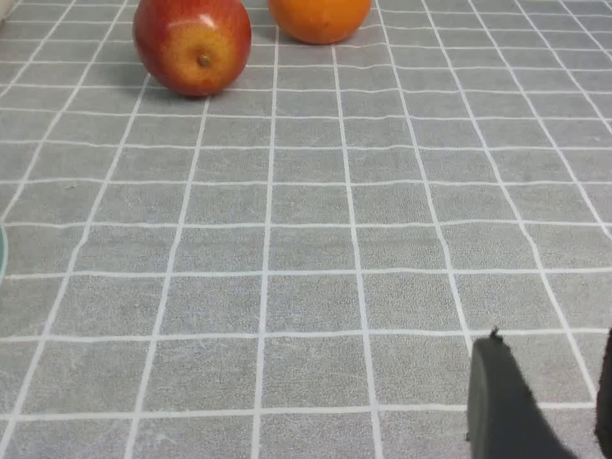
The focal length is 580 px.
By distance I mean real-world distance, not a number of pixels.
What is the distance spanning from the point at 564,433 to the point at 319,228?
159mm

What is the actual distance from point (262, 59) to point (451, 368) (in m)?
0.32

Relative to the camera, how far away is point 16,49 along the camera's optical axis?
19.14 inches

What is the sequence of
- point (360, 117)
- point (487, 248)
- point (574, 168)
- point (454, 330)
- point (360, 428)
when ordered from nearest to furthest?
1. point (360, 428)
2. point (454, 330)
3. point (487, 248)
4. point (574, 168)
5. point (360, 117)

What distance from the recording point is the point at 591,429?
0.23 m

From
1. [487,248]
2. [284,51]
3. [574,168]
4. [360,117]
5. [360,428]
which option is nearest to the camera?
[360,428]

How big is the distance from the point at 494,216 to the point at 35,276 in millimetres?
249

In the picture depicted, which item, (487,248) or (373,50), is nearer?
(487,248)

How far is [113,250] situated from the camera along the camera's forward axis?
30.8 centimetres

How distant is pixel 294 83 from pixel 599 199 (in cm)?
23.6

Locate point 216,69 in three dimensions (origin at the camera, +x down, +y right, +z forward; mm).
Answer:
(-110, -61, 403)

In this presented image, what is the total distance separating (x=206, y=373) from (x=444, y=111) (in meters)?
0.27

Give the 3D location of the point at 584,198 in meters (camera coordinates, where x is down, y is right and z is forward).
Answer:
(-0.019, 0.169, 0.346)

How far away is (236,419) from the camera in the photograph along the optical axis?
0.23 meters

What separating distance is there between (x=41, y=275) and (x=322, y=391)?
0.506 ft

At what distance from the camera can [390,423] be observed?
0.766 feet

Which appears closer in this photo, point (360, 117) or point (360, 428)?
point (360, 428)

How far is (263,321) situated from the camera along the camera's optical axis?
273mm

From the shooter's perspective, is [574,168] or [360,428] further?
[574,168]

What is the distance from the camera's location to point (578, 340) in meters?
0.27

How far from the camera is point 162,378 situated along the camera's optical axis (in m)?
0.25

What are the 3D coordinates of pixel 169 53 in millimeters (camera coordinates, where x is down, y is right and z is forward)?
(-116, -90, 388)

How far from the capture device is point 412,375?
251 mm
